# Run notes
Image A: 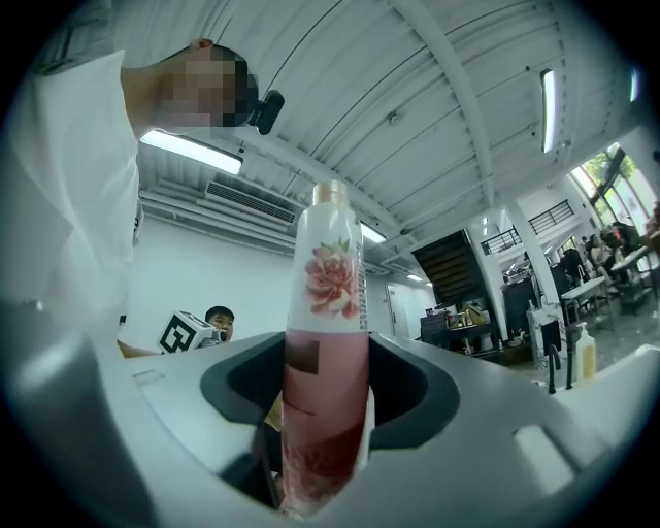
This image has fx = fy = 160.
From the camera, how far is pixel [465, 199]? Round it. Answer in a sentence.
The range from the camera to pixel [465, 199] is 7 ft.

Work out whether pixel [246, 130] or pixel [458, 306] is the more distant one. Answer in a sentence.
From the camera's viewpoint, the farther of pixel [246, 130] and pixel [458, 306] is pixel [458, 306].

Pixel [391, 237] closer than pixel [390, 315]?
yes

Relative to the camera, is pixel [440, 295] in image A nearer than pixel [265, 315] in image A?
no

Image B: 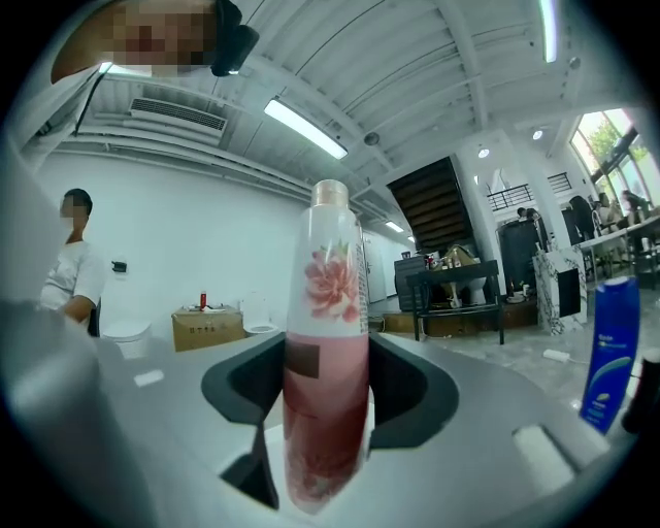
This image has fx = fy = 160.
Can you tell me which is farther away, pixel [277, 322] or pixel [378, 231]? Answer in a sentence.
Measured from the camera, the farther of pixel [277, 322] and pixel [378, 231] is pixel [378, 231].

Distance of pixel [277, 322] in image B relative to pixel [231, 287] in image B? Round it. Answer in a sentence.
Pixel [277, 322] in image B lies at a distance from pixel [231, 287] in image B of about 3 ft.

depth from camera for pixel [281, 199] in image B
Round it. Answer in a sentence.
Pixel [281, 199] in image B appears at a camera distance of 9 ft.

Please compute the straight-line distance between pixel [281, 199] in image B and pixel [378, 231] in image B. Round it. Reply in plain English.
Straight-line distance, pixel [281, 199] in image B to pixel [378, 231] in image B: 11 ft.

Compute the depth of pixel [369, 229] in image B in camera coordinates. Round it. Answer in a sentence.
Looking through the camera, pixel [369, 229] in image B is about 15 ft away.

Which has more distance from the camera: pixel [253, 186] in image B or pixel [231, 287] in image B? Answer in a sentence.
For pixel [231, 287] in image B versus pixel [253, 186] in image B, the deeper object is pixel [253, 186] in image B.

